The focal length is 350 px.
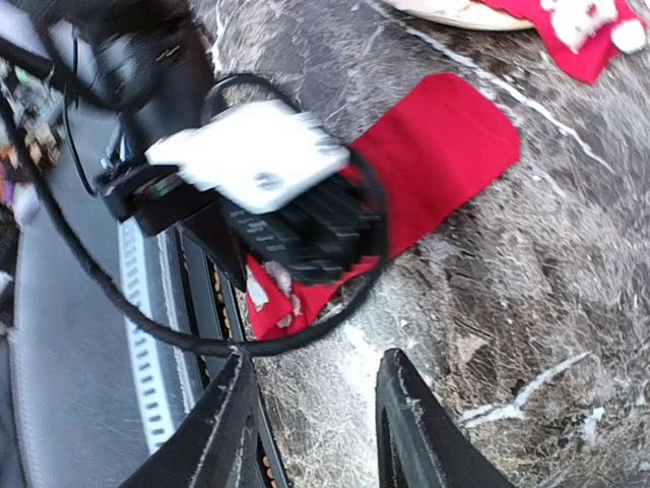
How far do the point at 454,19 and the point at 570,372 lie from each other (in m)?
0.219

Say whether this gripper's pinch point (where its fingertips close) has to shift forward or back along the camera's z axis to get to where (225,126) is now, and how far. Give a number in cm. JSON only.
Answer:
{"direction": "forward", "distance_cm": 4.0}

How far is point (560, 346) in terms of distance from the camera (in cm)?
13.4

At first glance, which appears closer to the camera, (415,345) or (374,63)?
(415,345)

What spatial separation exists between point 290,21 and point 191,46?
0.204m

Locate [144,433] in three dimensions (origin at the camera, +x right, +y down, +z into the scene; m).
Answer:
(-0.141, 0.156, 0.235)

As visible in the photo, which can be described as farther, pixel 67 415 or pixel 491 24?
pixel 67 415

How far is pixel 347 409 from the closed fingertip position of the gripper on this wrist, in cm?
11.4

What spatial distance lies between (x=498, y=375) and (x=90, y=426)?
36.5 cm

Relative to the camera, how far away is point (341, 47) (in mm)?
245

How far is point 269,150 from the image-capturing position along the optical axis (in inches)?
4.32

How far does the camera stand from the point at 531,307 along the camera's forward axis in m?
0.146

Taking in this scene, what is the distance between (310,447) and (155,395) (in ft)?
0.448

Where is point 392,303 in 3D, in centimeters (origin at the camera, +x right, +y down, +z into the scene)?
(4.1, 3.1, 18.0)

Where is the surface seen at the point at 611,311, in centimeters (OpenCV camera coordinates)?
(14.5, 3.2, 12.5)

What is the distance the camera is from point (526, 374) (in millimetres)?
139

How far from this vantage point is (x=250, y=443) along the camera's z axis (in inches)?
2.86

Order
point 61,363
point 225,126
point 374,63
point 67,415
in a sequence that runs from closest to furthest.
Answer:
point 225,126
point 374,63
point 67,415
point 61,363

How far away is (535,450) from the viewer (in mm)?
125

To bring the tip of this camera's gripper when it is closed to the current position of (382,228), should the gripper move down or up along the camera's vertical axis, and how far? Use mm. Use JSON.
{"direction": "up", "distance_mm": 35}

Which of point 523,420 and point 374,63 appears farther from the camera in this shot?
point 374,63

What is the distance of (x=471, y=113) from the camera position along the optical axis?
18.4 cm

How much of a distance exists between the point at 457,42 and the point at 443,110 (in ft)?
0.204

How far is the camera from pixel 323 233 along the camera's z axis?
0.316 feet

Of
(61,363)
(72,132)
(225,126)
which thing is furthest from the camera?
(72,132)

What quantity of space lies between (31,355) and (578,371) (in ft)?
2.006

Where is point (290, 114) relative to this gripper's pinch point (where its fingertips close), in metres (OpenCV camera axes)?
(-0.010, -0.079, 0.044)
